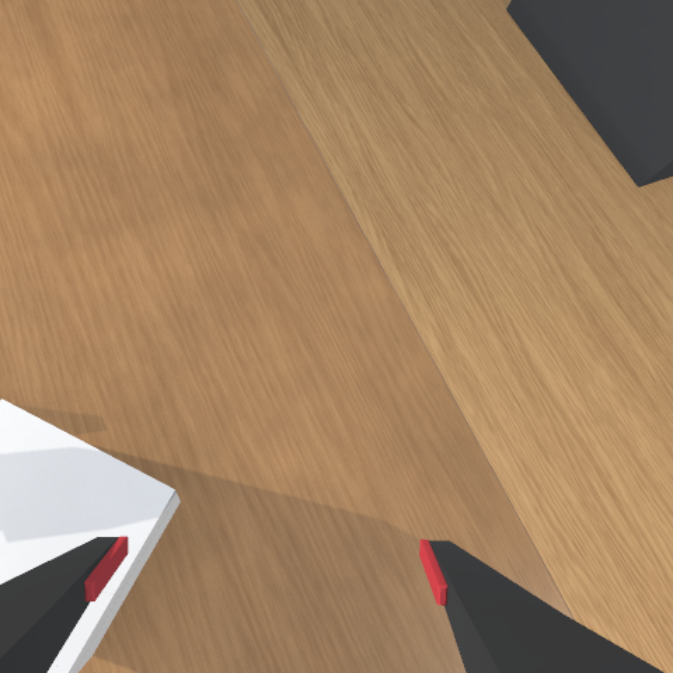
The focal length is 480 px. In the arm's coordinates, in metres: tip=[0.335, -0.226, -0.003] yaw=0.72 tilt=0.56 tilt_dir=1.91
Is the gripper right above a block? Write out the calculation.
Block: at (17, 525)
Where the gripper would land: (243, 541)
Gap right in the picture ≈ -0.065 m
Gap up in the picture ≈ 0.005 m
Picture right, in the arm's axes = (cos(yaw), sin(yaw)) = (cos(0.72), sin(0.72)) = (0.752, 0.659)
Picture up, in the arm's axes = (-sin(yaw), cos(yaw)) = (-0.659, 0.752)
Move = gap right × picture right + gap up × picture up = -0.065 × (0.752, 0.659) + 0.005 × (-0.659, 0.752) = (-0.052, -0.039) m
Target = tip + move = (0.335, -0.226) + (-0.052, -0.039) = (0.283, -0.265) m
Distance to move = √((-0.052)² + (-0.039)²) = 0.065 m
Lined up (within 0.02 m)? 0.065 ≥ 0.02, so no
